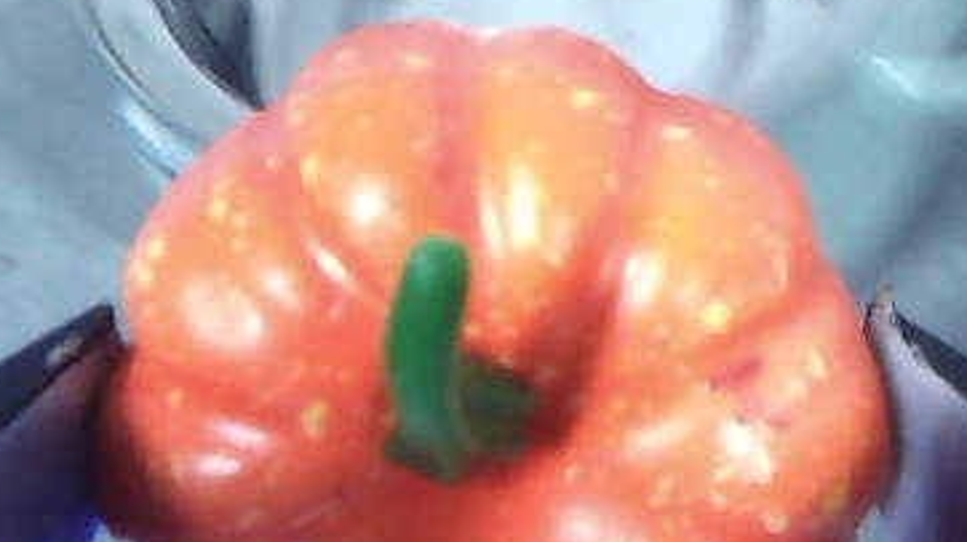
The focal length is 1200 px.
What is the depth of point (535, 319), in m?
0.099
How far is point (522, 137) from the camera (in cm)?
10.5
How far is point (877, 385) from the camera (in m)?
0.106
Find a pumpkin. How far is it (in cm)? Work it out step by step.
Location: (498, 380)
Edge pixels: (113, 383), (883, 390)
Apparent size = sqrt((883 - 113)**2 + (390 - 383)**2) = 770 px
Real size ~ 6.6 cm
Distance = focal length * real size / apparent size = 1200 * 6.6 / 770 = 10.3 cm
